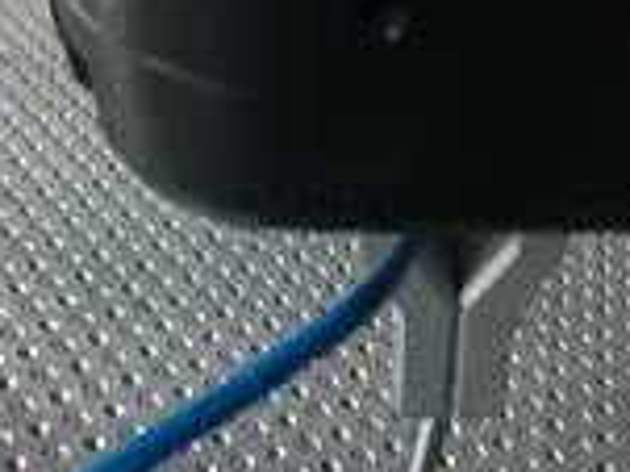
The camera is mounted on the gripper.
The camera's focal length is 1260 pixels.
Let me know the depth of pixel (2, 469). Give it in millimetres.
415 millimetres
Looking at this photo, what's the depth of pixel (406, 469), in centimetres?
45.3 centimetres
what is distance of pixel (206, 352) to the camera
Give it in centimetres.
49.2 centimetres
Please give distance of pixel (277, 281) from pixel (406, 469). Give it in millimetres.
126 millimetres
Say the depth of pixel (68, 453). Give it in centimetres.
42.8 centimetres
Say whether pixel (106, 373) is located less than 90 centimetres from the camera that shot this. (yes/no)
yes
